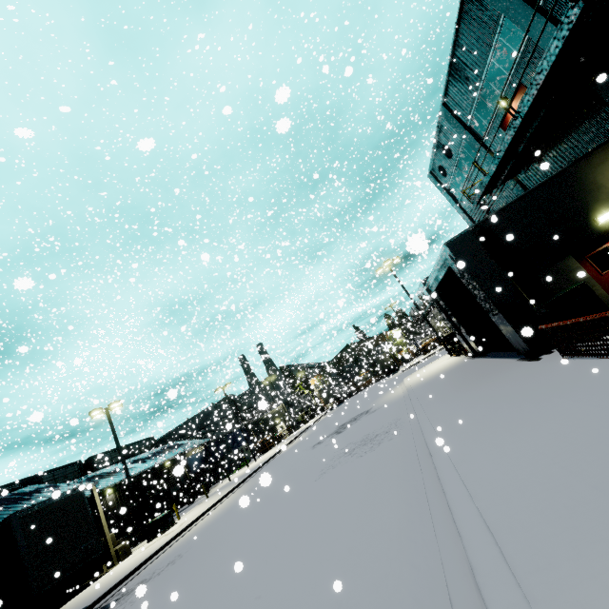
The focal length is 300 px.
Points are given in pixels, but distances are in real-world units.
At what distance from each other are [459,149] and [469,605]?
25.8 metres

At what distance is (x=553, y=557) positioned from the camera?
114 inches

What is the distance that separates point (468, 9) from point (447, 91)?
16.7ft

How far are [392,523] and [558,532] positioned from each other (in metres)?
3.29

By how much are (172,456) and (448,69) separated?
46.2 metres

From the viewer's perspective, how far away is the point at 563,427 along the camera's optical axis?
5.00m

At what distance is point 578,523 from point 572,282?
32.7ft

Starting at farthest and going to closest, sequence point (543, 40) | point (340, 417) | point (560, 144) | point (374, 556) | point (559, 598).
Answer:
point (340, 417)
point (560, 144)
point (543, 40)
point (374, 556)
point (559, 598)

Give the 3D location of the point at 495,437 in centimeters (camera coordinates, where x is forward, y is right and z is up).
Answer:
(610, 382, -266)

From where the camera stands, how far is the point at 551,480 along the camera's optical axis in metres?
3.95

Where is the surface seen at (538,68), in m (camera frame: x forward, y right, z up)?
(9.84, 7.55, 7.61)

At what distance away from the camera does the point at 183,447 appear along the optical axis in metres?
42.7

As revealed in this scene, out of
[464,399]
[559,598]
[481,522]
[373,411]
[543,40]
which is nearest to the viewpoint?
[559,598]

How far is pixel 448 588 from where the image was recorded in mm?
3508

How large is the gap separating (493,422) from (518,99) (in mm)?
16651

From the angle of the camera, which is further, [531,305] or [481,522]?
[531,305]

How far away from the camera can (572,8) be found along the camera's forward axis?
809 centimetres

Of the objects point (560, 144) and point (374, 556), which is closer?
point (374, 556)

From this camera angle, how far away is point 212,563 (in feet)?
31.4

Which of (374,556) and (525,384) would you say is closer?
(374,556)

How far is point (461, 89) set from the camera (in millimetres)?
18406

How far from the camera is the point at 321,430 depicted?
31.0 m

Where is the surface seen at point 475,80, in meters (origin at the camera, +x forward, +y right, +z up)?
(17.03, 9.55, 12.53)
